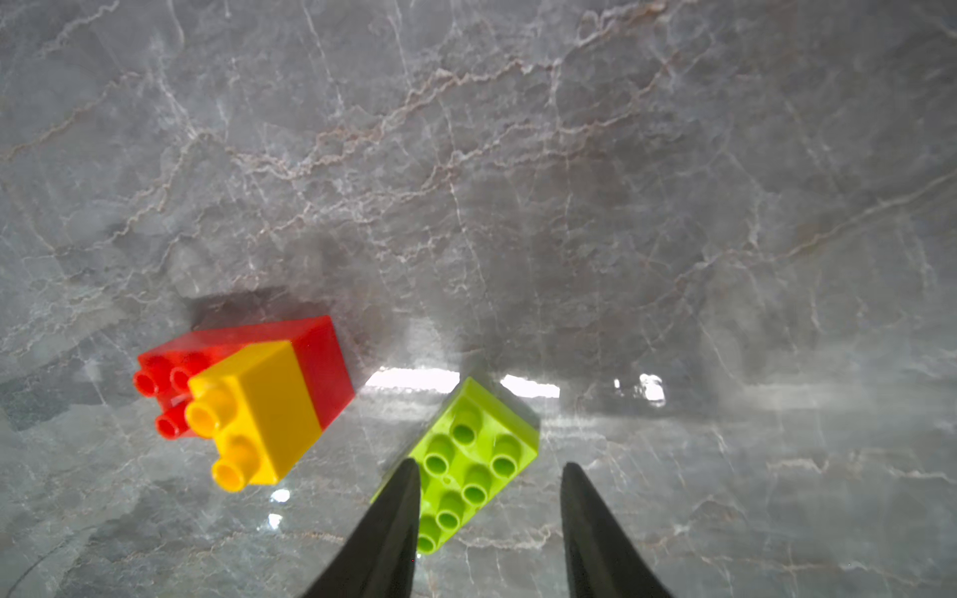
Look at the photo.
Want the yellow brick located at (250, 409) closer to the image centre? Push it from which side, right or left?
1. right
2. left
Answer:
2.
Told to pick the object farther right in the photo, which should the robot choose: the yellow brick located at (250, 409) or the lime-green brick located at (476, 447)?
1. the yellow brick
2. the lime-green brick
Answer:
2.
